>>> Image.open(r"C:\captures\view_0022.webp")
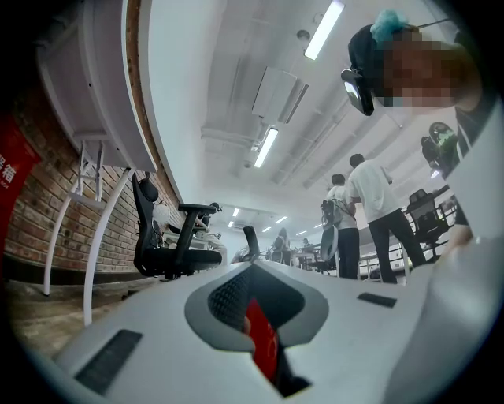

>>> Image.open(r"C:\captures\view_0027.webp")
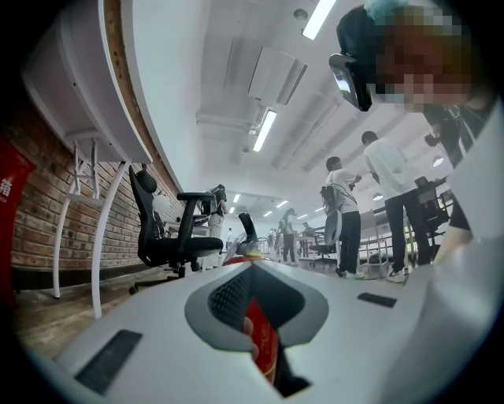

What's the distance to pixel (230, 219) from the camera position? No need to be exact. 4.9 meters
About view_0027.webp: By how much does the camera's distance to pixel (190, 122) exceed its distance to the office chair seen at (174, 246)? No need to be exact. 1.2 meters
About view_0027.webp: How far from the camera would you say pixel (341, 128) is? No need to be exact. 2.4 meters
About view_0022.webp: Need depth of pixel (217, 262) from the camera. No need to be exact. 0.7 meters
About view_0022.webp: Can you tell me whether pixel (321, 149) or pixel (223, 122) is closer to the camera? Pixel (223, 122)
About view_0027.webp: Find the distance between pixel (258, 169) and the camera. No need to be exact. 4.1 meters
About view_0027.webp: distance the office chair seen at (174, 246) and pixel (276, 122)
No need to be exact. 3.1 meters
